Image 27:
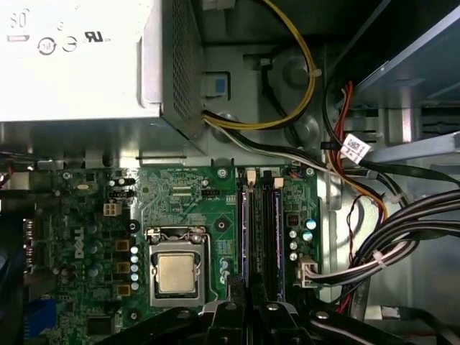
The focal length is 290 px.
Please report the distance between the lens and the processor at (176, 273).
23.0 centimeters
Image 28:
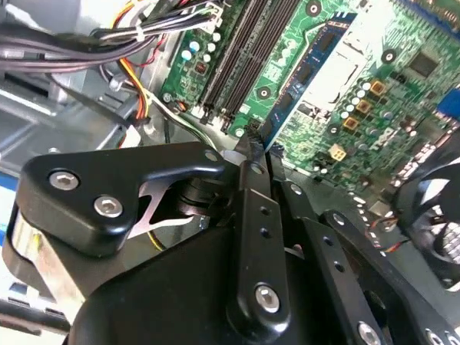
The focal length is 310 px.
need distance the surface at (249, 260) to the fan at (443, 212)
20.2 centimeters
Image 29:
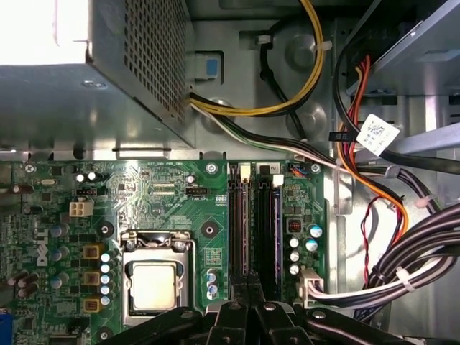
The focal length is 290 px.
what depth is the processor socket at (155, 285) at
19.3 centimeters
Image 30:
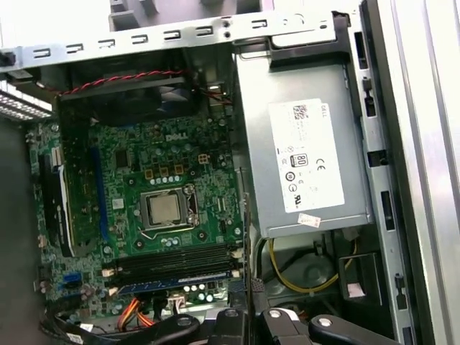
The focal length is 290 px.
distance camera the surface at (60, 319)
28.0 centimeters
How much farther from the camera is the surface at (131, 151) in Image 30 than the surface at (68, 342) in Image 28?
29.2 centimeters
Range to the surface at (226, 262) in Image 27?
23.3 centimeters
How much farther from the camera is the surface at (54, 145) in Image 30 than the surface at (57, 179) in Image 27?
10.1 centimeters
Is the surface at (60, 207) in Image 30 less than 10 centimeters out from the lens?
no
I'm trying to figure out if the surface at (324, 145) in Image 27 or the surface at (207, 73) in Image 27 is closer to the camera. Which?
the surface at (324, 145) in Image 27
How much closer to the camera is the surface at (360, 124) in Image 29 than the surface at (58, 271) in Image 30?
13.3 centimeters
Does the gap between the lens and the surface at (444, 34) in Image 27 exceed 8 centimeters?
yes
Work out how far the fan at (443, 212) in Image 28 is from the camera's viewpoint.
21.0 centimeters
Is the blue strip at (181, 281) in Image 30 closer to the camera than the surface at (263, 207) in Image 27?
no
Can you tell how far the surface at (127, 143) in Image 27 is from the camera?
16.1 centimeters
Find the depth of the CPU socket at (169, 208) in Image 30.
33.5 centimeters
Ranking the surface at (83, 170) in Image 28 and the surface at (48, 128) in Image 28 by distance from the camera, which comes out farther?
the surface at (48, 128) in Image 28
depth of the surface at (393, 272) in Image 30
19.0 centimeters
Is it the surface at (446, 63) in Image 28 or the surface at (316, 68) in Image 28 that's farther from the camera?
the surface at (446, 63) in Image 28
